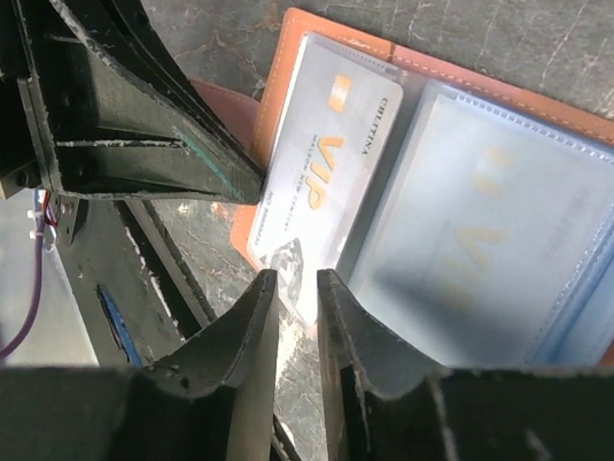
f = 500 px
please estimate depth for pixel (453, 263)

approximately 13.1 centimeters

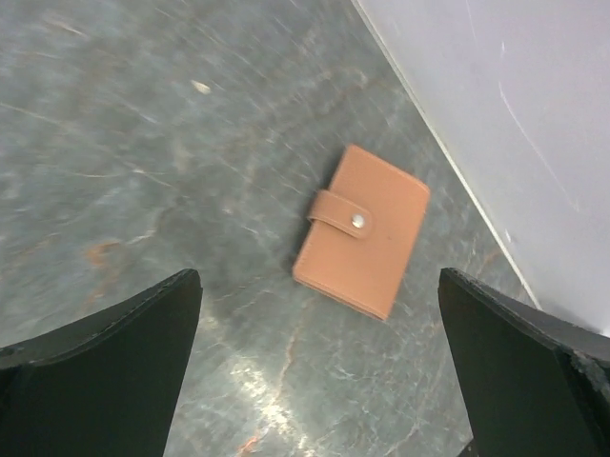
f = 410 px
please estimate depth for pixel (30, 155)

approximately 23.9 centimeters

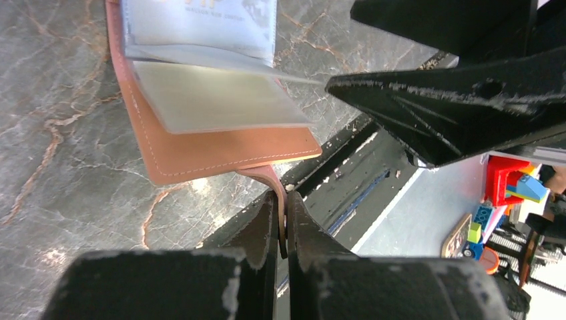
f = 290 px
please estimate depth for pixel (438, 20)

approximately 16.7 centimeters

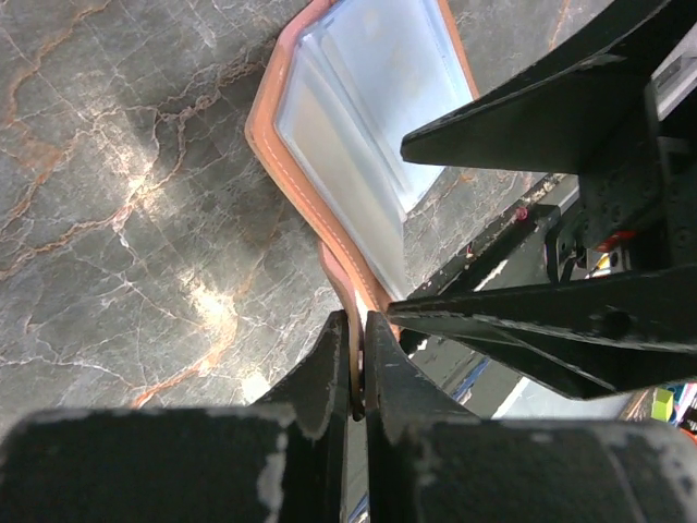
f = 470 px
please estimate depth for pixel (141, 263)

approximately 16.1 centimeters

